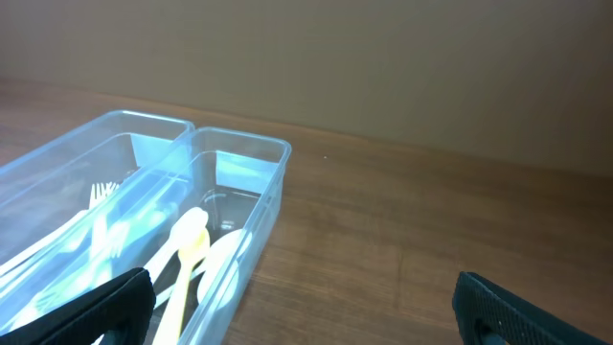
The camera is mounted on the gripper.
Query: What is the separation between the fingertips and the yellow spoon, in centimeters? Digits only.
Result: 28.4
